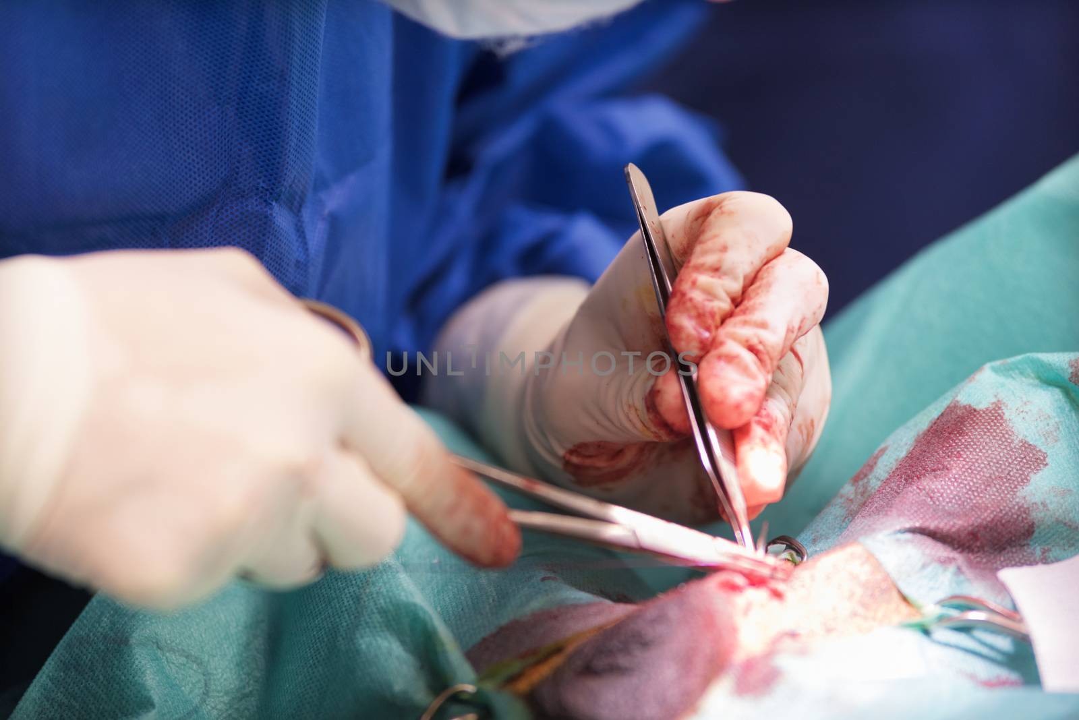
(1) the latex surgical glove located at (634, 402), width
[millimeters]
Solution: 88 millimeters.
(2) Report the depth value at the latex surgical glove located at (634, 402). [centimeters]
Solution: 29.0 centimeters.
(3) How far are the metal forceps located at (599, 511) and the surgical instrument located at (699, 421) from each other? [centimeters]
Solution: 4.4 centimeters.
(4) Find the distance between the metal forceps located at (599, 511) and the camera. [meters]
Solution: 0.246 meters.
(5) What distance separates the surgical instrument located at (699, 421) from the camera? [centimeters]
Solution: 27.1 centimeters.
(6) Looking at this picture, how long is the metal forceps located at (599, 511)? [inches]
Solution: 5.5 inches.
